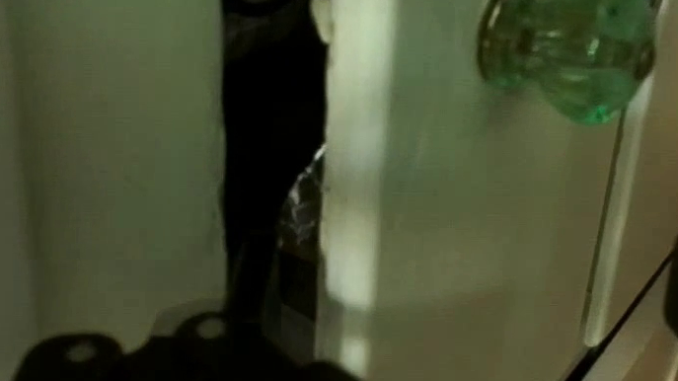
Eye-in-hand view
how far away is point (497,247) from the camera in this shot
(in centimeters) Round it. 20 cm
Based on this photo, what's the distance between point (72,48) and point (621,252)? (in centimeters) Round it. 38 cm
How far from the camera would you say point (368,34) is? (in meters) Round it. 0.13 m
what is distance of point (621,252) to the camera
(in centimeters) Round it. 43 cm
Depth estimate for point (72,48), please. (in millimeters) 117 mm
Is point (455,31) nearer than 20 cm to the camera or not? yes
